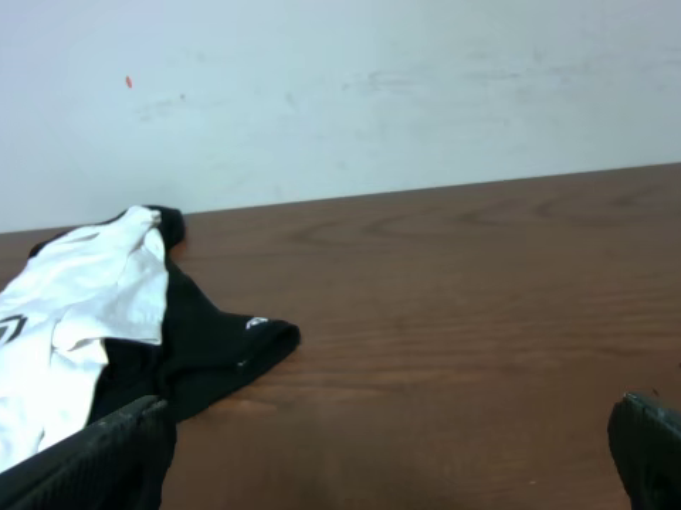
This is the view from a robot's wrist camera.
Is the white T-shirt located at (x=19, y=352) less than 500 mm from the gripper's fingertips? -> Yes
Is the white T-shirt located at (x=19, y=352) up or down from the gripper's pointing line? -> Down
